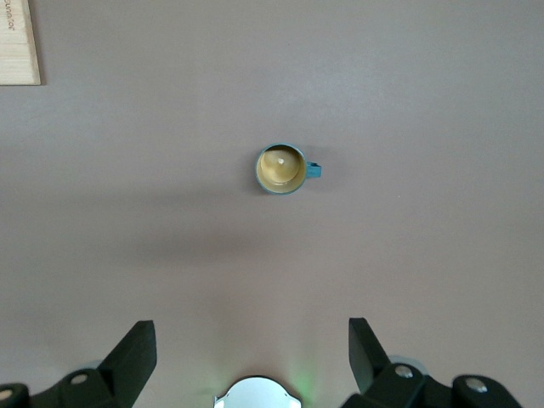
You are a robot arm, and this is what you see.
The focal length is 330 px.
Determine whether point x=161, y=61 is positioned at a distance of less than 20cm from the camera. Answer yes or no. no
Point to the cup, then give the depth in cm. x=280, y=169, 58.7cm
Please determine how far apart point x=264, y=263 and point x=444, y=296 are. Reply in plain English. Point x=264, y=263 and point x=444, y=296 are 37.0cm apart.
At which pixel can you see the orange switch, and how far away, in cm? I can't spot any orange switch.
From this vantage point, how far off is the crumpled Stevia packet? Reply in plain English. I can't see the crumpled Stevia packet here.
